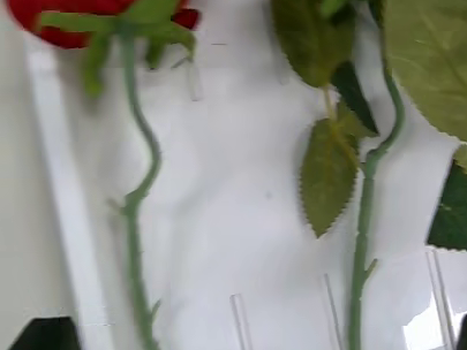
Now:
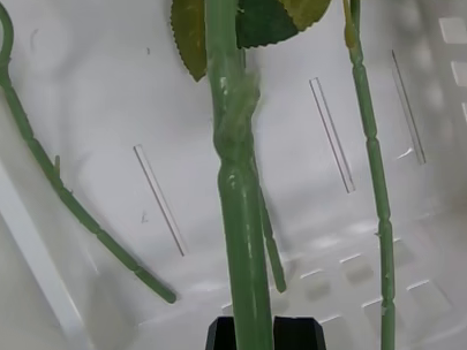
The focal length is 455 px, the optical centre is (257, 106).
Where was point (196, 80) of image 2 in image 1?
[317, 235]
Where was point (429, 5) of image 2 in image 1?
out of view
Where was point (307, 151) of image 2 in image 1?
[414, 329]
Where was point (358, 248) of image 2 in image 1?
out of view
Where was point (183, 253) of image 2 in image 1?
out of view
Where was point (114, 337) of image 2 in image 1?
out of view
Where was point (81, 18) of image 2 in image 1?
[209, 154]
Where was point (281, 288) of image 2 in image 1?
out of view
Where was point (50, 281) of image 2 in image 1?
out of view
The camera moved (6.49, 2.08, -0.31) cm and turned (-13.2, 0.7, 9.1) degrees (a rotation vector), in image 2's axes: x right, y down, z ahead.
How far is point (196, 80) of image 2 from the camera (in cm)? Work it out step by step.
In image 1: (317, 235)
Lens distortion: small
With the camera's turn undone = (317, 235) rotated by (13.2, -0.7, -9.1) degrees = (320, 117)
Parallax in x = 320 − 196 = 124 px
Pixels from centre = 320 − 257 = 63 px
Depth = (focal length × move right − pixels from centre × move ahead) / parallax = (455 × 6.49 − 63 × (-0.31)) / 124 = (2952.95 − (-19.53)) / 124 = 2972.48 / 124 = 24.0 cm
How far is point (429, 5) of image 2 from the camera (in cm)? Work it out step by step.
In image 1: out of view, so can't triangulate
Depth by eye ≈ 24.3 cm
